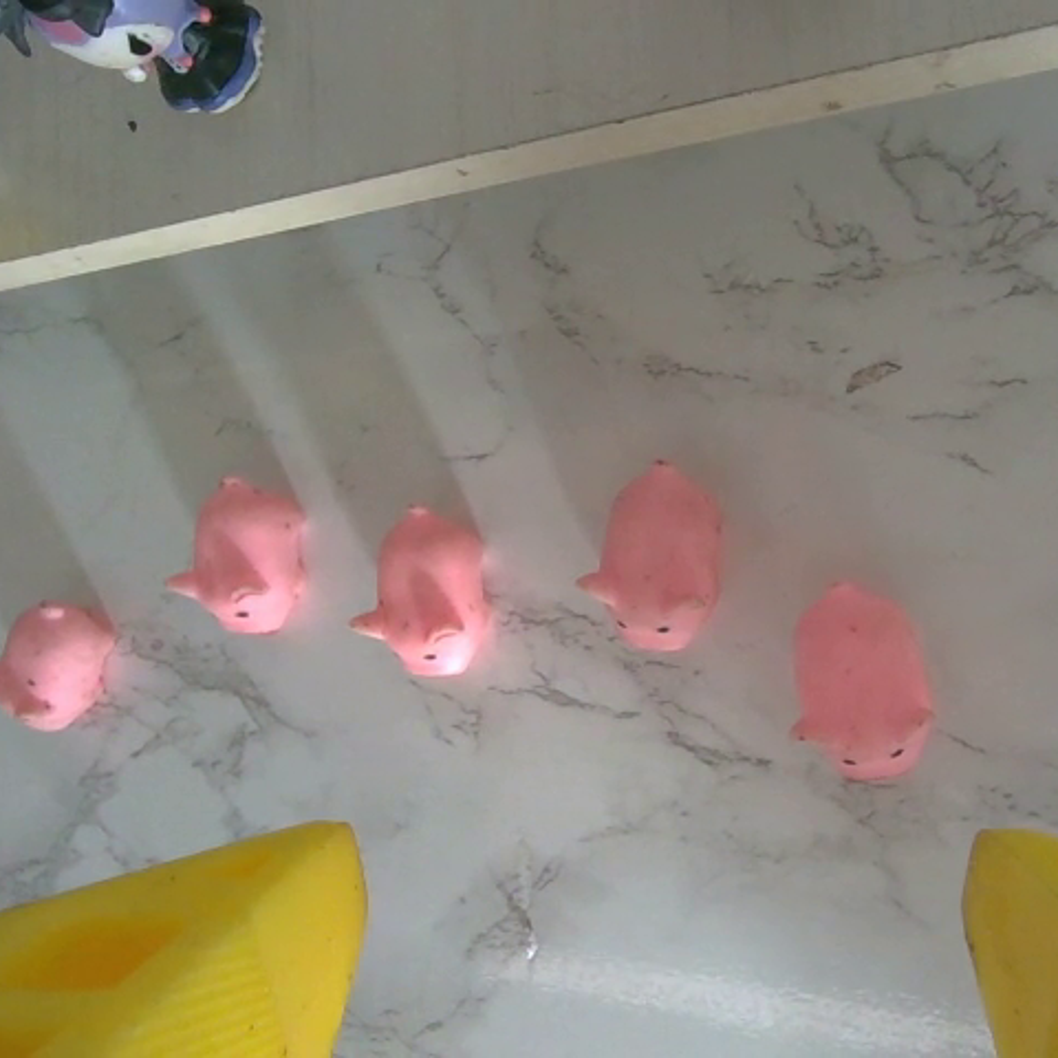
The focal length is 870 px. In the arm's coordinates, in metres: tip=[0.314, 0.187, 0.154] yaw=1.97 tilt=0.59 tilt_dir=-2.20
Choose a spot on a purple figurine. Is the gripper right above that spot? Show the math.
Purple figurine: at (201, 49)
Where the gripper would land: (827, 721)
Gap right in the picture ≈ -0.133 m
Gap up in the picture ≈ 0.155 m
Picture right, in the arm's axes = (cos(yaw), sin(yaw)) = (cos(1.97), sin(1.97)) = (-0.389, 0.921)
Picture up, in the arm's axes = (-sin(yaw), cos(yaw)) = (-0.921, -0.389)
Move = gap right × picture right + gap up × picture up = -0.133 × (-0.389, 0.921) + 0.155 × (-0.921, -0.389) = (-0.091, -0.183) m
New position = tip + move = (0.314, 0.187) + (-0.091, -0.183) = (0.223, 0.004) m
Length of the move = √((-0.091)² + (-0.183)²) = 0.204 m
Lined up (within 0.02 m)? 0.204 ≥ 0.02, so no
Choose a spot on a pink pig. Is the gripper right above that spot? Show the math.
Pink pig: at (862, 682)
Where the gripper would land: (827, 721)
Gap right in the picture ≈ 0.008 m
Gap up in the picture ≈ 0.009 m
Picture right, in the arm's axes = (cos(yaw), sin(yaw)) = (cos(1.97), sin(1.97)) = (-0.389, 0.921)
Picture up, in the arm's axes = (-sin(yaw), cos(yaw)) = (-0.921, -0.389)
Move = gap right × picture right + gap up × picture up = 0.008 × (-0.389, 0.921) + 0.009 × (-0.921, -0.389) = (-0.011, 0.004) m
New position = tip + move = (0.314, 0.187) + (-0.011, 0.004) = (0.303, 0.191) m
Length of the move = √((-0.011)² + 0.004²) = 0.012 m
Lined up (within 0.02 m)? 0.012 < 0.02, so yes
